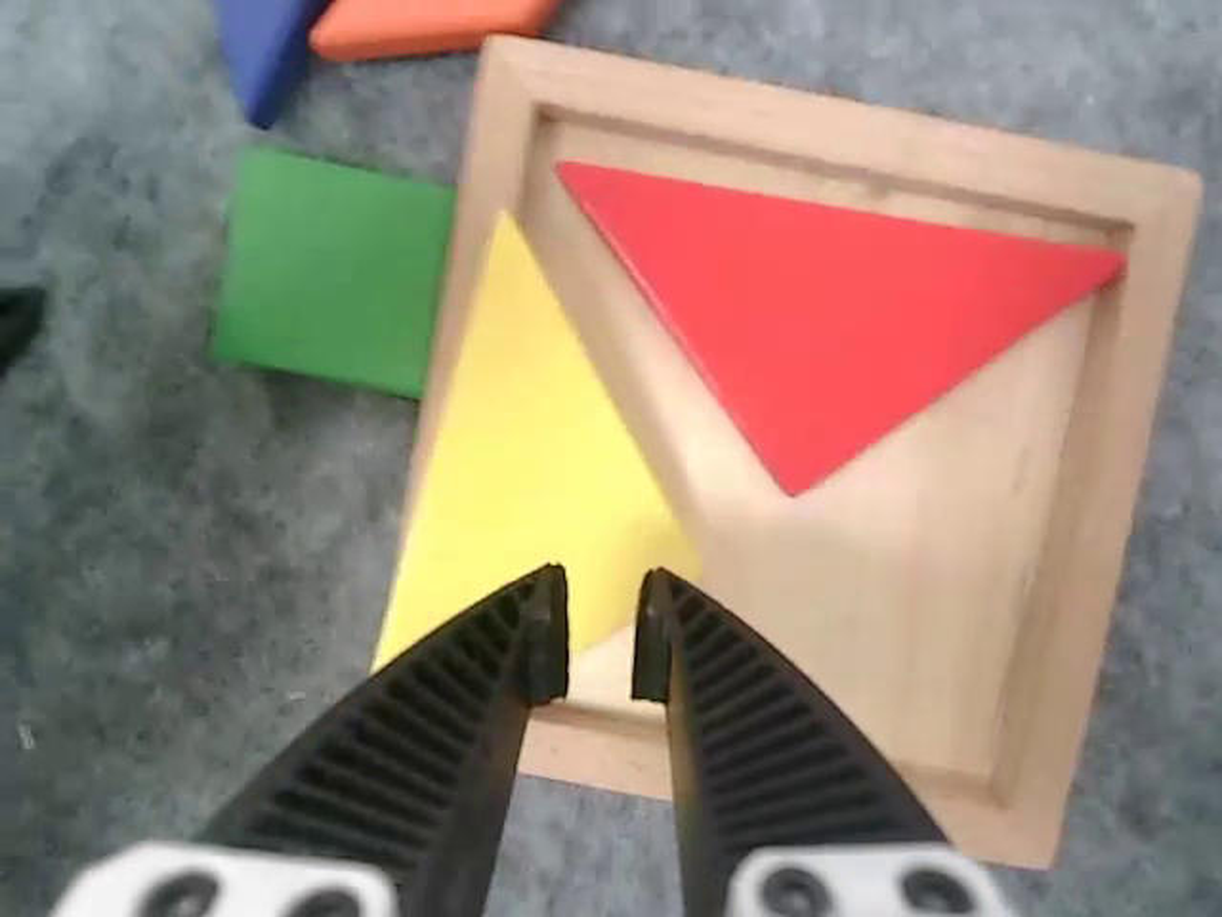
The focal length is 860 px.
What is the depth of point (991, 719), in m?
0.156
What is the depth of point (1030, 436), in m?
0.153
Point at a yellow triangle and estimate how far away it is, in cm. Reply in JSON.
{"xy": [526, 459], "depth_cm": 14.1}
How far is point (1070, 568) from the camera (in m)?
0.149
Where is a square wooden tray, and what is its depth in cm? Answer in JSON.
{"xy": [1070, 478], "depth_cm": 15.1}
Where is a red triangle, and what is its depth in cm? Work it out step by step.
Pixel: (821, 316)
Edge pixels: (796, 493), (842, 208)
Size in the image = sqrt((842 - 796)^2 + (493 - 208)^2) = 289 px
Actual size: about 4.8 cm
Depth = focal length * actual size / size in the image = 860 * 4.8 / 289 = 14.3 cm
